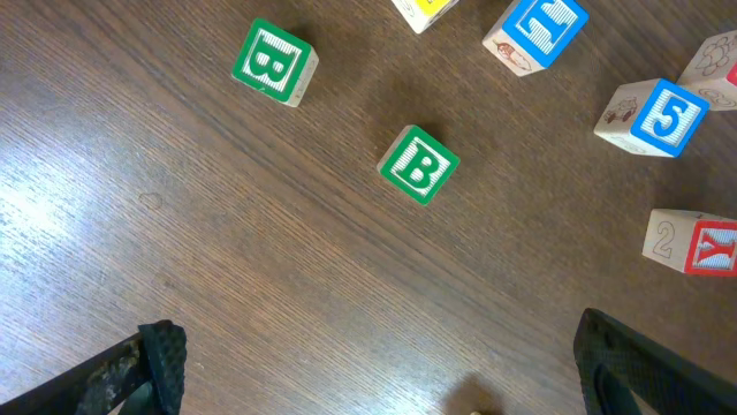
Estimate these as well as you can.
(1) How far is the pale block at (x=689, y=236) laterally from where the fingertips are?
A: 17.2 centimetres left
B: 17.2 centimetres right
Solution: B
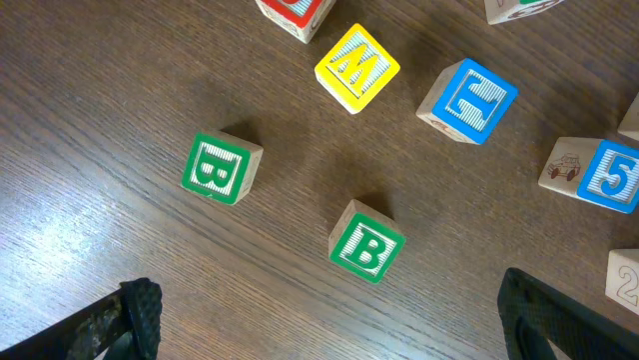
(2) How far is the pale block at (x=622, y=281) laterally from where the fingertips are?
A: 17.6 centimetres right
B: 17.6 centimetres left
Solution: A
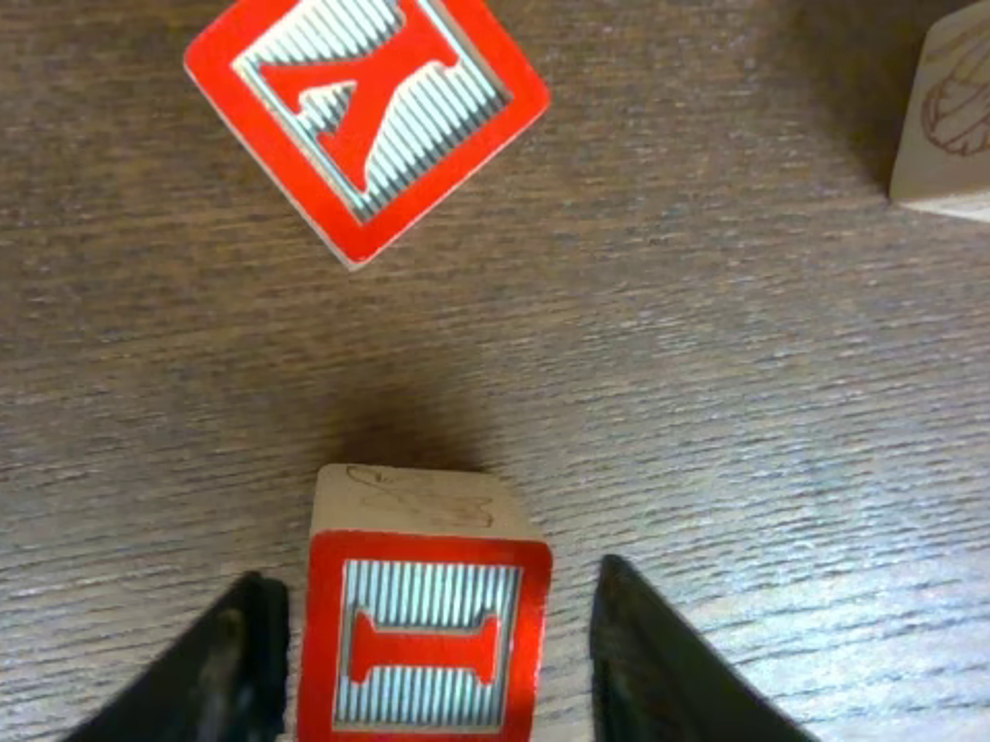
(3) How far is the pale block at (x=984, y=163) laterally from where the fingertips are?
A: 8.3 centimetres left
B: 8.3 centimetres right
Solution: B
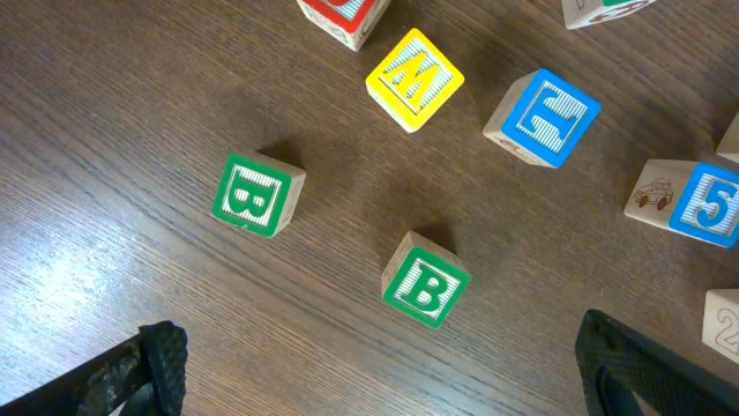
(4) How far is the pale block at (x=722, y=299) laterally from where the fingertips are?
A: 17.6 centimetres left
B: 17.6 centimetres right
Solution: B
